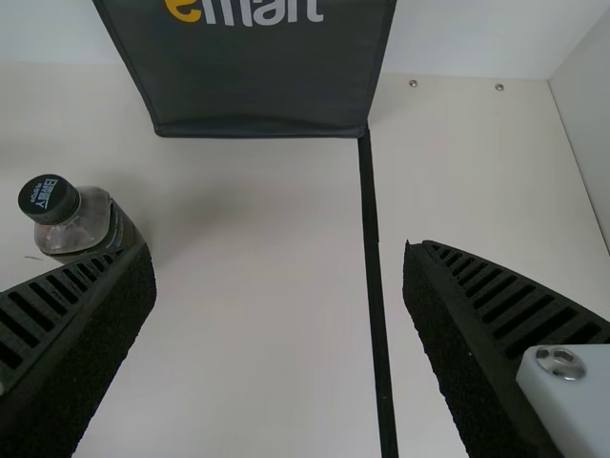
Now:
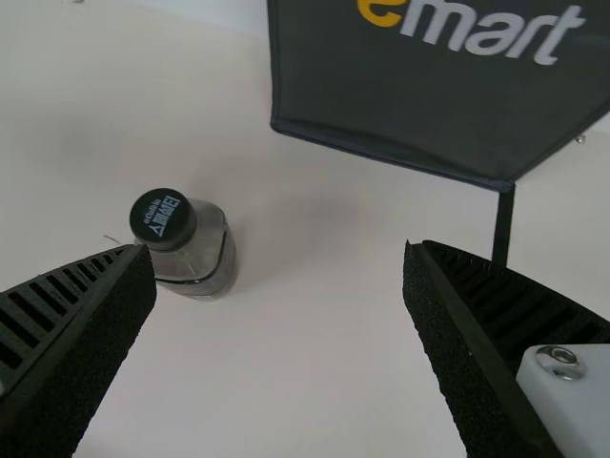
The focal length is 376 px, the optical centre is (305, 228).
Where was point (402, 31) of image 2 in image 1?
[208, 22]
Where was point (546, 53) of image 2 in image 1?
[314, 12]
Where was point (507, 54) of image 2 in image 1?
[288, 20]
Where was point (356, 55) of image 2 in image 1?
[188, 51]
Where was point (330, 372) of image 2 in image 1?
[245, 312]
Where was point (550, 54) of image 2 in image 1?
[317, 13]
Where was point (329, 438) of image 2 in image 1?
[255, 364]
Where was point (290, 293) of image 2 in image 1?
[199, 259]
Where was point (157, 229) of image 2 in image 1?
[42, 204]
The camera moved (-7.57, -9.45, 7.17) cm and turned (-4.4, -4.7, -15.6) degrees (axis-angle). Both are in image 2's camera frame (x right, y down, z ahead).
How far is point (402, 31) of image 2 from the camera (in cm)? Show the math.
In image 1: (208, 22)
Lens distortion: small
Without the rotation = (208, 22) rotated by (4.4, 4.7, 15.6) degrees = (301, -30)
Shift in x = 301 - 402 = -101 px
Pixels from centre = 301 - 305 = -4 px
Depth = (focal length * move right - pixels from centre * move ahead) / shift = (376 * (-7.57) - (-4) * 7.17) / (-101) = (-2846.32 - (-28.68)) / (-101) = -2817.64 / (-101) = 27.9 cm
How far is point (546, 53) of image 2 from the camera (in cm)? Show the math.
In image 1: (314, 12)
Lens distortion: small
Without the rotation = (314, 12) rotated by (4.4, 4.7, 15.6) degrees = (411, -15)
Shift in x = 411 - 546 = -135 px
Pixels from centre = 411 - 305 = 106 px
Depth = (focal length * move right - pixels from centre * move ahead) / shift = (376 * (-7.57) - 106 * 7.17) / (-135) = (-2846.32 - 760.02) / (-135) = -3606.34 / (-135) = 26.7 cm
